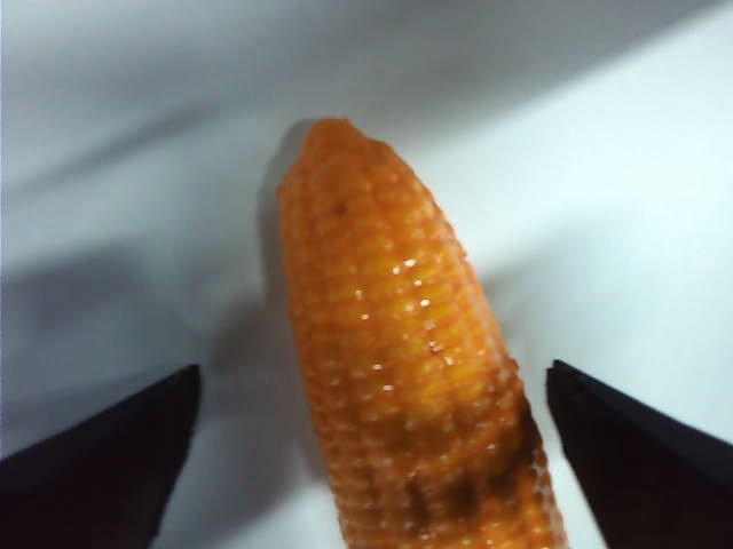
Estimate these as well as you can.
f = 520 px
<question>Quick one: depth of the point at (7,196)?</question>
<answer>Approximately 0.135 meters.</answer>
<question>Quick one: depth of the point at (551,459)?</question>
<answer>Approximately 0.160 meters.</answer>
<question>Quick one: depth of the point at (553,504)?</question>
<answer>Approximately 0.119 meters.</answer>
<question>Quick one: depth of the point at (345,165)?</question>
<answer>Approximately 0.113 meters.</answer>
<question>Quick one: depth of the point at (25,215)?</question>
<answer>Approximately 0.136 meters.</answer>
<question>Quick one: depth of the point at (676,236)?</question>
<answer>Approximately 0.173 meters.</answer>
